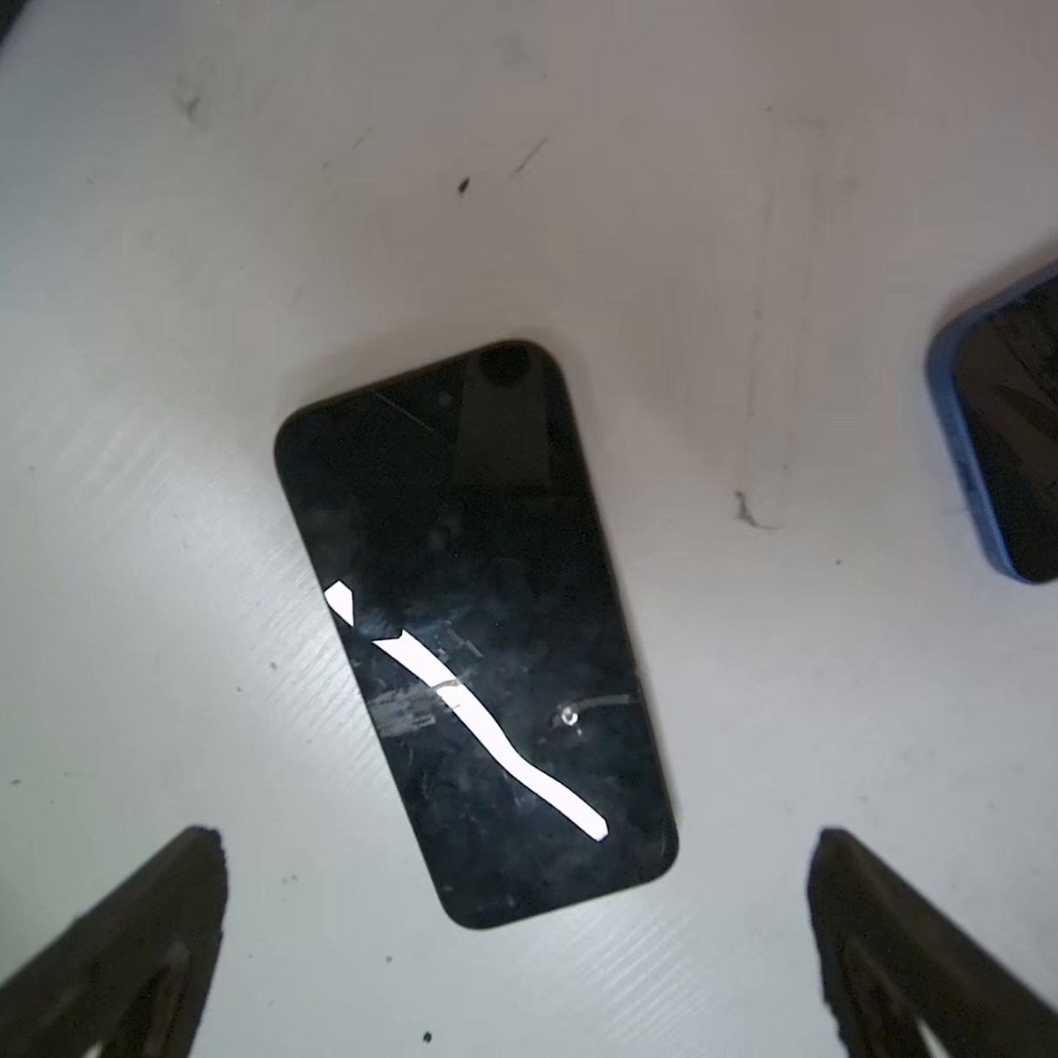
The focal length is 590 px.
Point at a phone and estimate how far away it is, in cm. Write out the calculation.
Position in the image: (433, 472)
Endpoints: (405, 375), (564, 905)
Apparent size = sqrt((564 - 405)**2 + (905 - 375)**2) = 553 px
Real size ~ 14.6 cm
Depth = focal length * real size / apparent size = 590 * 14.6 / 553 = 15.6 cm
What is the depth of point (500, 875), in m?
0.17
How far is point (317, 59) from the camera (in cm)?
12.8
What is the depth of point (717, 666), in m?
0.16
